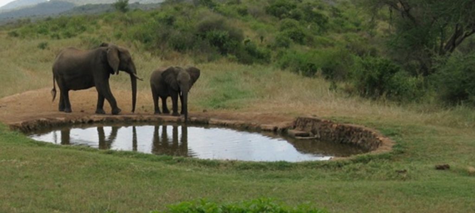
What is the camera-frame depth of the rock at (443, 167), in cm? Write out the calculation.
Edge pixels: (434, 167), (450, 166)
Real size parallel to the image plane: about 24.2 cm
Apparent size = sqrt((450 - 434)^2 + (167 - 166)^2) = 16 px
Focal length: about 690 px
Depth = focal length * real size / apparent size = 690 * 24.2 / 16 = 1043.6 cm
